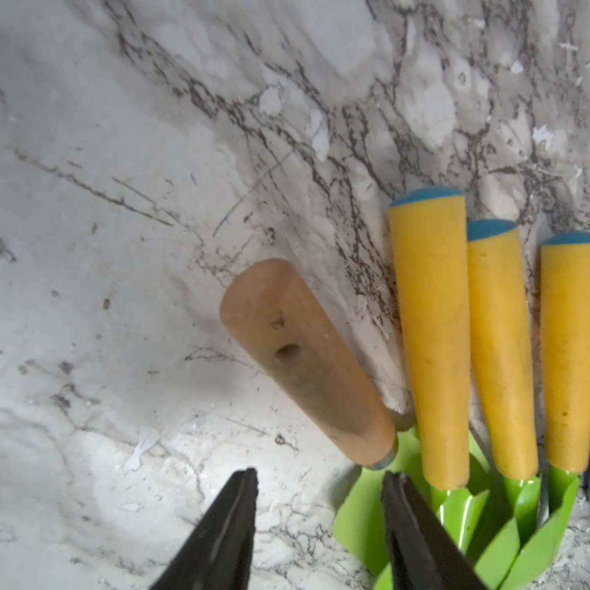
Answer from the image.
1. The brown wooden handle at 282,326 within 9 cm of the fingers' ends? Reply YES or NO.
YES
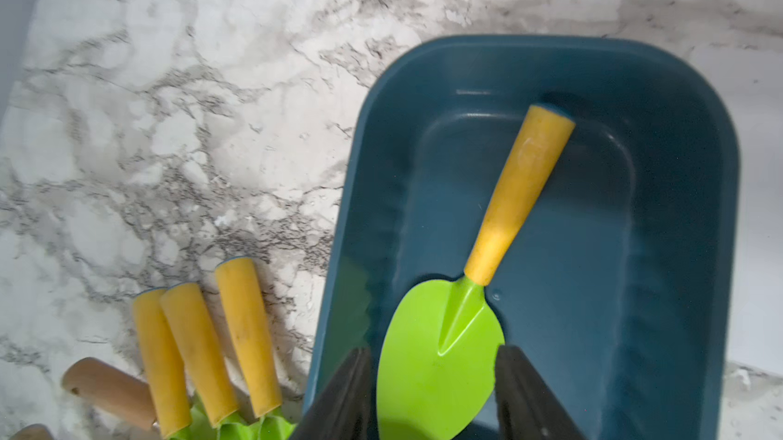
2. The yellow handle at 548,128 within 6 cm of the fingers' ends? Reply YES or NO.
NO
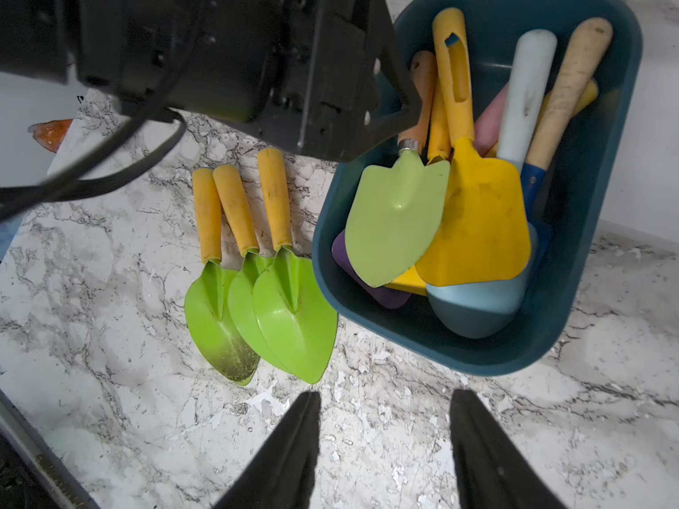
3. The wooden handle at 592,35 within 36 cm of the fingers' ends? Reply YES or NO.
YES
